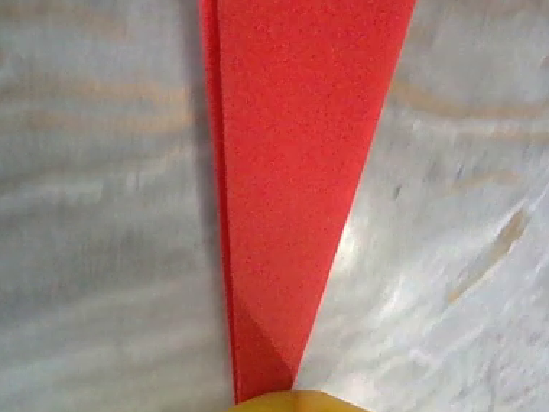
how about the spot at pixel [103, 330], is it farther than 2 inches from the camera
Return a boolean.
true
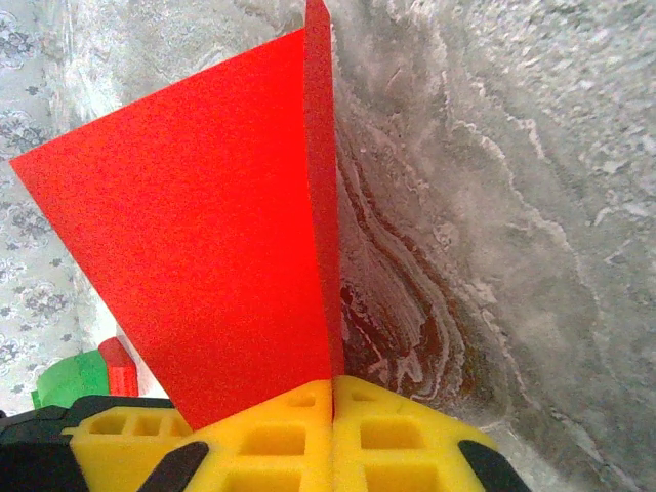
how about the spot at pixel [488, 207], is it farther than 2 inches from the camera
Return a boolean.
true
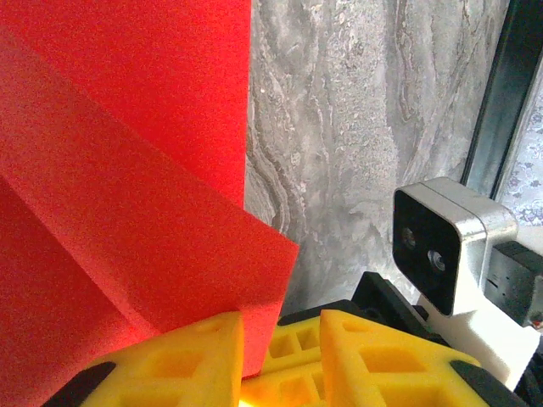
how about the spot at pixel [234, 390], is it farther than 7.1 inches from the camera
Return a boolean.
false
